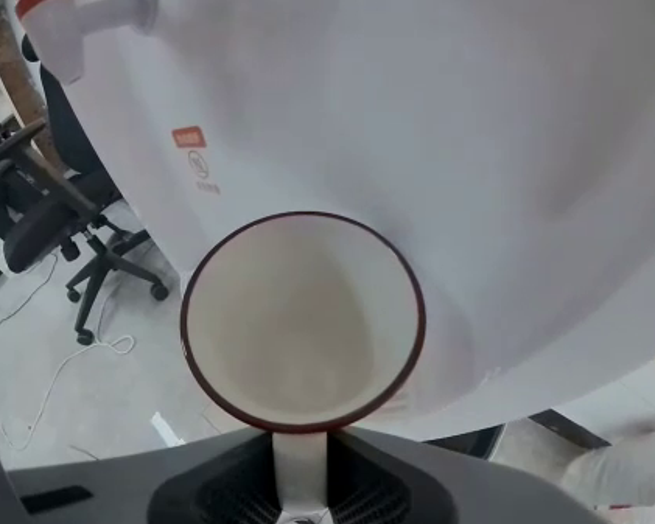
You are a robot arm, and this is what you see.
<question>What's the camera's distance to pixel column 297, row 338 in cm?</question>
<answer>Approximately 9.0 centimeters</answer>
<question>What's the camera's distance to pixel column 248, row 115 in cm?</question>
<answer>Approximately 8.6 centimeters</answer>
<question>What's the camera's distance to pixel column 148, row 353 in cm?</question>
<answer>Approximately 62.6 centimeters</answer>
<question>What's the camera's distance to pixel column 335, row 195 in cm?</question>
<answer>Approximately 9.6 centimeters</answer>
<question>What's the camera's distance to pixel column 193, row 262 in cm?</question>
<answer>Approximately 21.5 centimeters</answer>
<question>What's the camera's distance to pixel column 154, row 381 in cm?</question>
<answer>Approximately 56.4 centimeters</answer>
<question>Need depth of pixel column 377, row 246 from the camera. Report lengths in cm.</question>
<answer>Approximately 9.8 centimeters</answer>
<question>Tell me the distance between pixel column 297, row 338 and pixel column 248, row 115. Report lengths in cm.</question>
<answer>Approximately 9.1 centimeters</answer>
